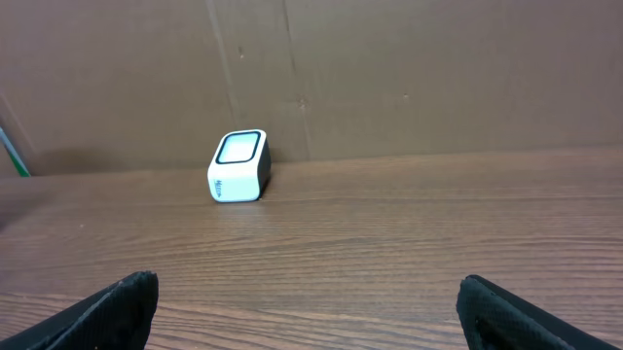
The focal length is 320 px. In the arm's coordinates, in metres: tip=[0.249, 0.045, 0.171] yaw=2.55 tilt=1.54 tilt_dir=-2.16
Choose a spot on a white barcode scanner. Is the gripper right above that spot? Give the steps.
White barcode scanner: at (238, 170)
Going straight down, the gripper lands: below the picture
Error right in the picture ~ -0.135 m
Error up in the picture ~ 0.393 m
Picture right, in the arm's axes = (cos(yaw), sin(yaw)) = (cos(2.55), sin(2.55)) = (-0.830, 0.558)
Picture up, in the arm's axes = (-sin(yaw), cos(yaw)) = (-0.558, -0.830)
Move = error right * picture right + error up * picture up = -0.135 * (-0.830, 0.558) + 0.393 * (-0.558, -0.830) = (-0.107, -0.402) m
New position = tip + move = (0.249, 0.045) + (-0.107, -0.402) = (0.142, -0.357) m
Length of the move = sqrt((-0.107)**2 + (-0.402)**2) = 0.416 m
Lined up (within 0.02 m)? 0.416 >= 0.02, so no
